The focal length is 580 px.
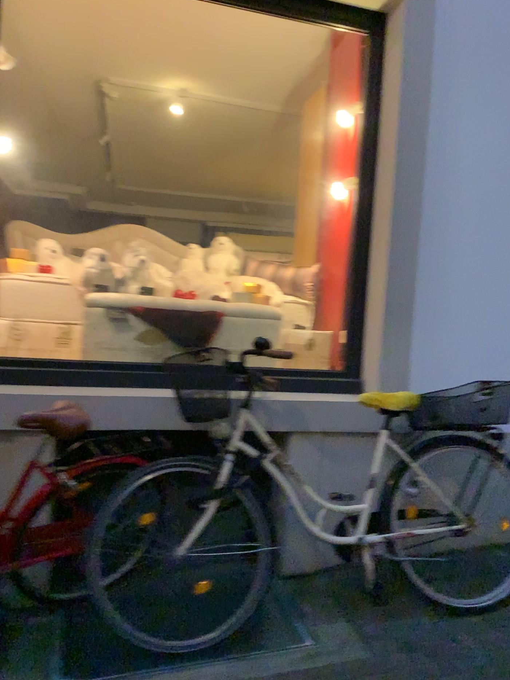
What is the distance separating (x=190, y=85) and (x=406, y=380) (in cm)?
177

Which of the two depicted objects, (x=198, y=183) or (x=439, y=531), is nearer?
(x=439, y=531)

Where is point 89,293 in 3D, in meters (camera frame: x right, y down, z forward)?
(-0.76, -0.22, 2.67)

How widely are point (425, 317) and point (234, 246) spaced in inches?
39.7

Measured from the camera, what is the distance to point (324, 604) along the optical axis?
246 cm

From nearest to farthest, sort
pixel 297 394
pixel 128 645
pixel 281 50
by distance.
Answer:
pixel 128 645 → pixel 297 394 → pixel 281 50

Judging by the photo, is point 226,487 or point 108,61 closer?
point 226,487

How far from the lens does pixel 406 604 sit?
2451 mm

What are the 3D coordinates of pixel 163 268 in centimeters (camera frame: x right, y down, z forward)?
(-43, -34, 274)

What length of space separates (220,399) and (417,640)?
1.18 meters

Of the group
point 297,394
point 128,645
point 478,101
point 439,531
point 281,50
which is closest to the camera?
point 128,645

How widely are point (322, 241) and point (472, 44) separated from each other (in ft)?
4.01

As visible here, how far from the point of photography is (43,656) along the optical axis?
6.89ft

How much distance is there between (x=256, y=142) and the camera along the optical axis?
2.84 m

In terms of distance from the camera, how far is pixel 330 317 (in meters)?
3.02

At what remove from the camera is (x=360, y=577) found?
2.67 m

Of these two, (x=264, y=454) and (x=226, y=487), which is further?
(x=226, y=487)

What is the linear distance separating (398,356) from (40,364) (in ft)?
5.51

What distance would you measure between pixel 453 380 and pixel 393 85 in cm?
147

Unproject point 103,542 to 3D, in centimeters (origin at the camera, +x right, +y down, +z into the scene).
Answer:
(-68, 91, 262)

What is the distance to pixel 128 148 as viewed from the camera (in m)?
2.66

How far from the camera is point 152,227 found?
8.90 feet

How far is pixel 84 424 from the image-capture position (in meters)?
2.36
